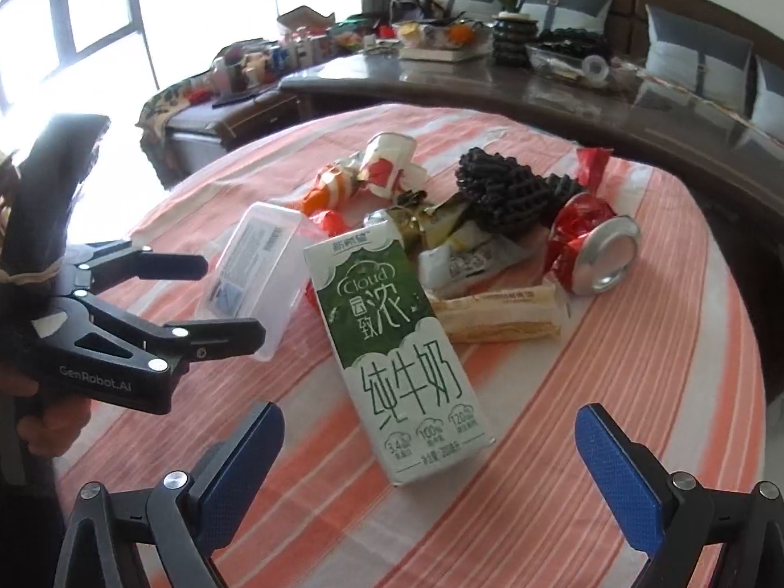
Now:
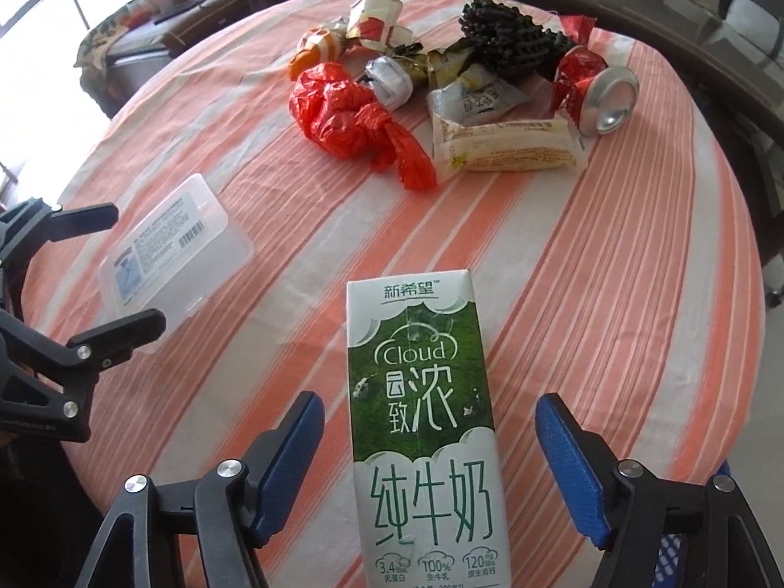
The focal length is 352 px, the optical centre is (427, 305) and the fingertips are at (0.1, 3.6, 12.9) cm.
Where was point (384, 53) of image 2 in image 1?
[387, 202]
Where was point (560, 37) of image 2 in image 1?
[563, 183]
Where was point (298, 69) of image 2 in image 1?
[310, 207]
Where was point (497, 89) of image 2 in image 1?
[492, 247]
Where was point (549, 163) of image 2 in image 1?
[531, 334]
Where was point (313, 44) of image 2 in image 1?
[324, 183]
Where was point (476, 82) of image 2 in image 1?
[466, 244]
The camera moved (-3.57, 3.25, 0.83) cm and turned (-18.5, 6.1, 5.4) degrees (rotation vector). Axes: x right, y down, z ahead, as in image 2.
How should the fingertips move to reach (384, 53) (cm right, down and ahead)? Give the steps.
Match in image 1: (387, 202)
Lens distortion: too large to triangulate
Estimated depth: about 21.9 cm
Right of the camera: about -3.3 cm
Down from the camera: about -19.4 cm
Offset = (right, down, depth) - fingertips = (-3.3, -19.4, 21.9) - (0.1, 3.6, 12.9) = (-3.4, -23.0, 9.0) cm
Between the fingers? no
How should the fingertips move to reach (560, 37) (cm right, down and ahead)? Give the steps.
Match in image 1: (563, 183)
Lens distortion: too large to triangulate
Estimated depth: about 19.2 cm
Right of the camera: about 10.0 cm
Down from the camera: about -20.0 cm
Offset = (right, down, depth) - fingertips = (10.0, -20.0, 19.2) - (0.1, 3.6, 12.9) = (9.9, -23.6, 6.3) cm
Between the fingers? no
